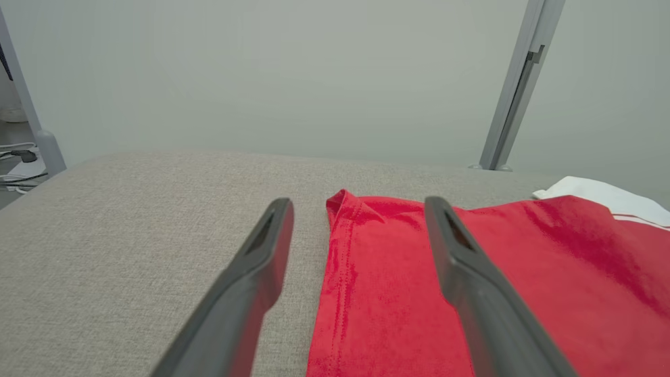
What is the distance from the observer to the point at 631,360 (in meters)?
0.188

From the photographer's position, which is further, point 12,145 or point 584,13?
point 12,145

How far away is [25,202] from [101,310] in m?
0.200

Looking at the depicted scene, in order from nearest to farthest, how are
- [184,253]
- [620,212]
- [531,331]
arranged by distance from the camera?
[531,331] → [184,253] → [620,212]

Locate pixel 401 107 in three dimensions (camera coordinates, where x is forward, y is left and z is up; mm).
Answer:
(674, -140, 168)

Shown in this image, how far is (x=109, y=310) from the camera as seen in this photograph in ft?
0.725

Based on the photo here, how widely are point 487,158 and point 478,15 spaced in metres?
0.303

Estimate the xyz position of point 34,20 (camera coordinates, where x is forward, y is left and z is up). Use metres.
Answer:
(0.631, 0.559, 0.313)

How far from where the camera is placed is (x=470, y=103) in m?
0.659

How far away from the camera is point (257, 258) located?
8.3cm

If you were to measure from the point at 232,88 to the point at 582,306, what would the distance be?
66.3cm

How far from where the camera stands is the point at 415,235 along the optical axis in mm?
263

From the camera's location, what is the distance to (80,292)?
0.234 m

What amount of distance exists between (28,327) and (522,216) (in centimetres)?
38.5

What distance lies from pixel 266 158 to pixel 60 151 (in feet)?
2.093

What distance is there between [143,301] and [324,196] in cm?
17.9

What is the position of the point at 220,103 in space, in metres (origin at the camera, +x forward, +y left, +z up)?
(0.696, 0.233, 0.175)

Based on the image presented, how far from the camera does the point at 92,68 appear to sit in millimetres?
674

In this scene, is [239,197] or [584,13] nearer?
[239,197]

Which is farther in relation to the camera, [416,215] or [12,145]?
[12,145]

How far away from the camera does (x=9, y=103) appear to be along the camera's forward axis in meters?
1.333

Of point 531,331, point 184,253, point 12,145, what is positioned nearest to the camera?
point 531,331

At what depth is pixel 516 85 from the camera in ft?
2.099
